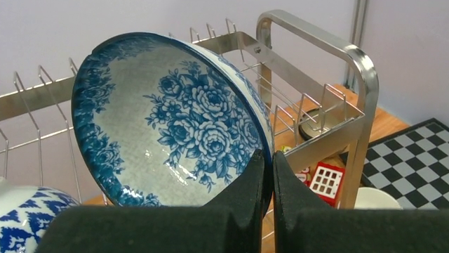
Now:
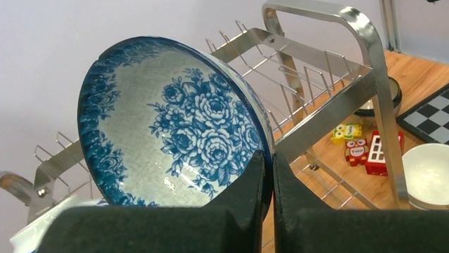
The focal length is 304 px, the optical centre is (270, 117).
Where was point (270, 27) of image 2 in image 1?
[260, 36]
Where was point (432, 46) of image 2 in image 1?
[383, 96]
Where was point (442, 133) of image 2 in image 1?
[379, 178]
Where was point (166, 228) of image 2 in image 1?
on the gripper
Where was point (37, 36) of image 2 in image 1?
out of view
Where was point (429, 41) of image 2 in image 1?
[382, 90]
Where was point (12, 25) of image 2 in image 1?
out of view
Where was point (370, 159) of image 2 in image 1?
[311, 189]
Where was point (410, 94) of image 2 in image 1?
hidden
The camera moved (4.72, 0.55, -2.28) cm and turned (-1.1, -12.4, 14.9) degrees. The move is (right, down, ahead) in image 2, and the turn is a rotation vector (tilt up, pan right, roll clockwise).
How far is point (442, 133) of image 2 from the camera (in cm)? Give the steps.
In image 1: (379, 178)
Lens distortion: small
Without the rotation = (379, 178) rotated by (1.1, 12.4, -14.9) degrees = (473, 136)
Parallax in x = 473 - 442 = 31 px
Pixels from centre = 473 - 270 = 203 px
Depth = (focal length * move right - pixels from centre * move ahead) / parallax = (304 * 4.72 - 203 * (-2.28)) / 31 = (1434.88 - (-462.84)) / 31 = 1897.72 / 31 = 61.2 cm
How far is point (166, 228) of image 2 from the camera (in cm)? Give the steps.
In image 1: it moves with the camera, so can't triangulate
Depth ~ 3.3 cm
